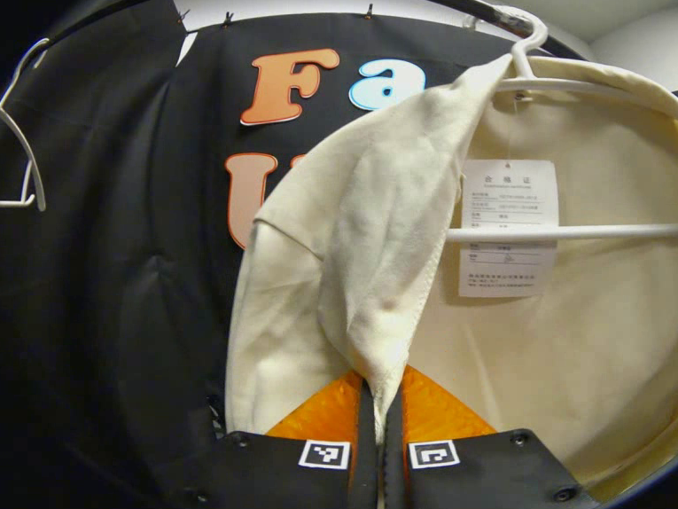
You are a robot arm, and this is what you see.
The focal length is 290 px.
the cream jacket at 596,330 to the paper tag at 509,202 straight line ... 10 cm
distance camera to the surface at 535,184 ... 11 cm
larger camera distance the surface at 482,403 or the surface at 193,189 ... The surface at 193,189
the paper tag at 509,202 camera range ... 12 cm
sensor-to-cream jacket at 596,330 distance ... 10 cm
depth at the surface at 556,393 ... 11 cm
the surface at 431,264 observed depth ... 11 cm
